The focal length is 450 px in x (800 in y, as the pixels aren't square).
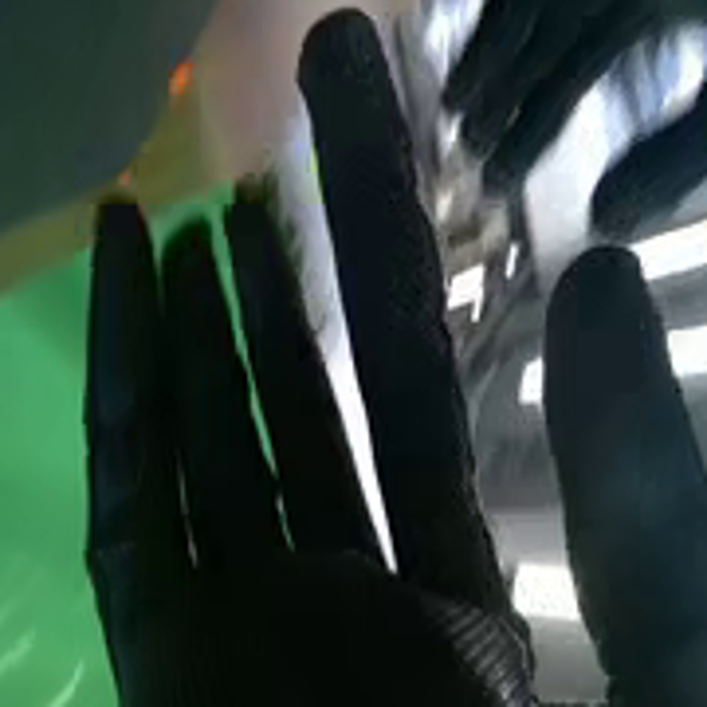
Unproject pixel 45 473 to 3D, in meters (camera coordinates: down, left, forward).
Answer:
(0.178, 0.813, 1.125)

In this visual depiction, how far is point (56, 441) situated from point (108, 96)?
1.13m

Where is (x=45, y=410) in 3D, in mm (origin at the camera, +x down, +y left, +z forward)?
(86, 822, 1134)

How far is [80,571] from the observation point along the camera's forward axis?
117.7cm

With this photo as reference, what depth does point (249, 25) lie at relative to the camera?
0.930 feet

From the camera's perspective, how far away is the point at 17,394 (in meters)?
1.09

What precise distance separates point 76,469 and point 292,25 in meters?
1.16

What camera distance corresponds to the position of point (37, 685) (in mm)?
1099

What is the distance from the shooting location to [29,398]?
1.11 metres

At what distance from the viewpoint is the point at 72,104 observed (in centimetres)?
23.5

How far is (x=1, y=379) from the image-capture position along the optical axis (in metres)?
1.07

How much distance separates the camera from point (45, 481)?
3.687 feet

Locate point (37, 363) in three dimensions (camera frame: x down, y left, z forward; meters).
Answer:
(0.015, 0.842, 1.129)

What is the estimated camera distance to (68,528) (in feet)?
3.81
